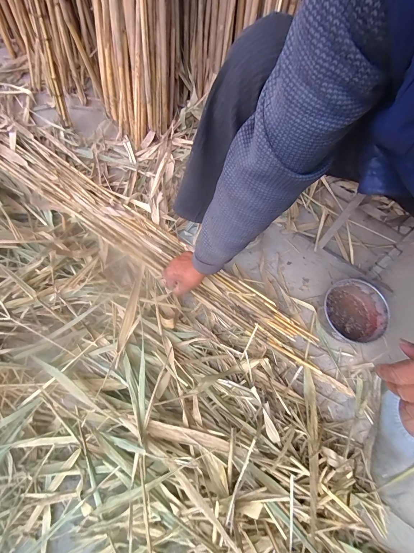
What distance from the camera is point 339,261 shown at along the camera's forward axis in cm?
73.4

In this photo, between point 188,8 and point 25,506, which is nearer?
point 25,506

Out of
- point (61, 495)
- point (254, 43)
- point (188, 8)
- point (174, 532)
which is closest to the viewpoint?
point (254, 43)

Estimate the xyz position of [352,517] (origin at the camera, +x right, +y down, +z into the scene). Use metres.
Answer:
(0.262, 0.434, 0.464)

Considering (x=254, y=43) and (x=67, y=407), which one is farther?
(x=67, y=407)

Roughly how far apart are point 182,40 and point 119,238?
66.2 centimetres

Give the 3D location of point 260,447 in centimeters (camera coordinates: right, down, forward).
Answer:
(10.5, 33.5, 50.3)

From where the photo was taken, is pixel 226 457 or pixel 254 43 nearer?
pixel 254 43

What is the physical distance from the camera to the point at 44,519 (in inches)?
22.07

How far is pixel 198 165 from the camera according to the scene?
1.461 ft

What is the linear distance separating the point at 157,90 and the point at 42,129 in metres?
0.389

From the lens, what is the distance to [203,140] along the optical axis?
40.5 centimetres

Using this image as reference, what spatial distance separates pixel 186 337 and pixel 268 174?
432 mm

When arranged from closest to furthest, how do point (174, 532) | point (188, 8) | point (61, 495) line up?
point (174, 532) < point (61, 495) < point (188, 8)

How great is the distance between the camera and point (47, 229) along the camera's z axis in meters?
0.672

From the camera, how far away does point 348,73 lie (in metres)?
0.214

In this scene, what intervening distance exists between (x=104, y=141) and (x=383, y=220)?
3.021 feet

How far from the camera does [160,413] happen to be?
0.533 m

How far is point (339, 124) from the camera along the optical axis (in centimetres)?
25.2

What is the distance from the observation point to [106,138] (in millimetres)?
852

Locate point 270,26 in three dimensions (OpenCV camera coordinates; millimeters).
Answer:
(72, -284, 292)

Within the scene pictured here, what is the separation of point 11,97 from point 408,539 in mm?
1665

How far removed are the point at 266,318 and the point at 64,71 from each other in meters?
1.043
